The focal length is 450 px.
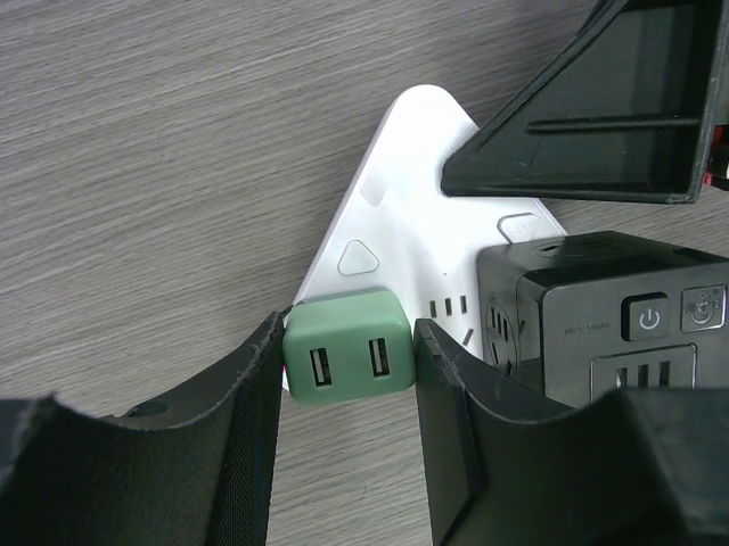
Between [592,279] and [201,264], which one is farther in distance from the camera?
[201,264]

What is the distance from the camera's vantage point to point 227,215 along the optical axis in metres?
0.21

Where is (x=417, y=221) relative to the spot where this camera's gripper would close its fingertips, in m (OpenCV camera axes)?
(0.023, -0.039, 0.023)

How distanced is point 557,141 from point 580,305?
63 millimetres

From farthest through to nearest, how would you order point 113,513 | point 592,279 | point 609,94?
1. point 609,94
2. point 592,279
3. point 113,513

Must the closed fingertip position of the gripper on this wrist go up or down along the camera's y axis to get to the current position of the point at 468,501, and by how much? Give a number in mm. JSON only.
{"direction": "down", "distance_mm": 23}

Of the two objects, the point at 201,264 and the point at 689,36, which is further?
the point at 201,264

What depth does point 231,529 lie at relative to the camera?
0.08 metres

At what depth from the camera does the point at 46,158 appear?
212 mm

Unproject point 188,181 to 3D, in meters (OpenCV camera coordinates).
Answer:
(-0.085, -0.045, 0.213)

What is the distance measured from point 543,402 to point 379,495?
158 mm

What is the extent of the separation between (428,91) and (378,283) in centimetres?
7.5

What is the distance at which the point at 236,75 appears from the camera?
215 millimetres

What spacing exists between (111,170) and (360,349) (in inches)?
6.34

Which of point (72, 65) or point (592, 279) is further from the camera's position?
point (72, 65)

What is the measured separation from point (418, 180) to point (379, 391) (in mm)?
81

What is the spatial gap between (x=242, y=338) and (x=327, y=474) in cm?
7.7

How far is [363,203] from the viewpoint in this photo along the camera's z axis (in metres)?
0.17

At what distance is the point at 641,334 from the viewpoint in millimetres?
118

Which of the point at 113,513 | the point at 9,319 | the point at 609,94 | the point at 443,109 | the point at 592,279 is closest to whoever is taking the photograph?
the point at 113,513

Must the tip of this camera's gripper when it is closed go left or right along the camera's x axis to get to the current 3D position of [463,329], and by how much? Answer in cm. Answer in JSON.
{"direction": "right", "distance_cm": 4.2}

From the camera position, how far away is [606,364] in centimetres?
12.2

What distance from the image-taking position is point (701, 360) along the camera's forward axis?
0.394 ft

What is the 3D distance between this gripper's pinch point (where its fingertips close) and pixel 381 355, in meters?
0.02

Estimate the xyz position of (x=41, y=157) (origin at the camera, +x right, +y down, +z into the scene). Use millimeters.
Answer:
(-155, -57, 212)

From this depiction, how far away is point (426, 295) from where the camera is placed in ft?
0.58

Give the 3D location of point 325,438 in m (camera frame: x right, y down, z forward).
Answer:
(-0.019, 0.078, 0.213)
